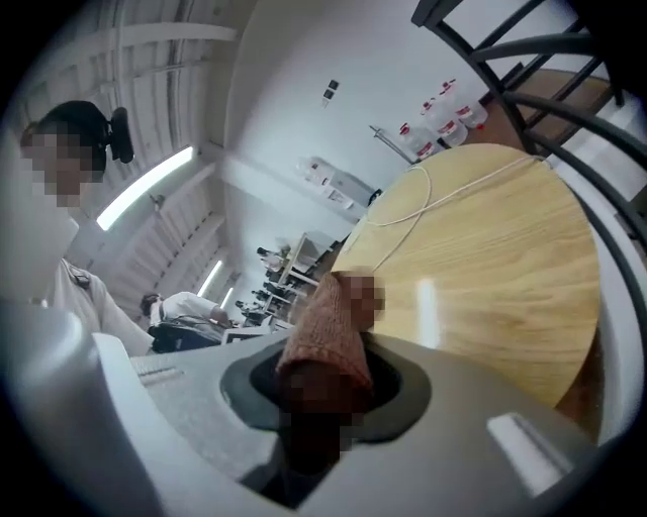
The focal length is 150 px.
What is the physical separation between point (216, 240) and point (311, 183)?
11.261 feet

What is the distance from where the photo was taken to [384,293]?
0.887 feet

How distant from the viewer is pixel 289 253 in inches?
112.54

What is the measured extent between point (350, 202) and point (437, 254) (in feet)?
5.933

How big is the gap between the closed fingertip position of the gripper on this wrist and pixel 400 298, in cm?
17.9

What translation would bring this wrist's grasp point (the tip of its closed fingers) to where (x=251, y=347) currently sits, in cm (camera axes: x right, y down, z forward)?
(-3.5, 0.0, -3.5)

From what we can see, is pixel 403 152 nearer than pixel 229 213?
Yes

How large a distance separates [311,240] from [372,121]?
86.34 inches

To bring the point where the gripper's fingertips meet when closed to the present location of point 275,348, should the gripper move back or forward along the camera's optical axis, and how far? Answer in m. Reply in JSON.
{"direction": "back", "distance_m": 0.032}

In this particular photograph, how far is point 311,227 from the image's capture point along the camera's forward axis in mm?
2693

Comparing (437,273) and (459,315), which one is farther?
(437,273)

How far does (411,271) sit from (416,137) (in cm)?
176.7

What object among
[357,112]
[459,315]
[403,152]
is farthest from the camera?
[403,152]

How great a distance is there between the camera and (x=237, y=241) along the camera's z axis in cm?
365.7

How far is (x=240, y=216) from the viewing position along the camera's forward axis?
2.881 meters

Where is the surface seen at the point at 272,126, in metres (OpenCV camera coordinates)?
(-0.644, -1.500, 1.455)

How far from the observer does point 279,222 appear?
9.174 ft

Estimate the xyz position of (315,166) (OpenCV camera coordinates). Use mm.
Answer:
(-132, -1069, 1733)

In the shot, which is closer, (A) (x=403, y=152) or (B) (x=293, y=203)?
(A) (x=403, y=152)

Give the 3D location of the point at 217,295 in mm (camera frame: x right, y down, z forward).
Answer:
(-3142, 1238, 3784)

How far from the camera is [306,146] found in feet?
5.338

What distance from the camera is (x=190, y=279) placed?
9.962 ft

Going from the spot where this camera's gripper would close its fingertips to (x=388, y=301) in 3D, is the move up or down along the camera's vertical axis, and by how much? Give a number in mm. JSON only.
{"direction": "down", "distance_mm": 33}

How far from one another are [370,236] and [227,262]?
16.657ft

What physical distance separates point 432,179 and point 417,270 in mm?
209

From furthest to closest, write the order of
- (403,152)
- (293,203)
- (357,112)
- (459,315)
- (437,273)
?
(293,203)
(403,152)
(357,112)
(437,273)
(459,315)

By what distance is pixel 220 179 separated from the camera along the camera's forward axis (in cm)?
202.5
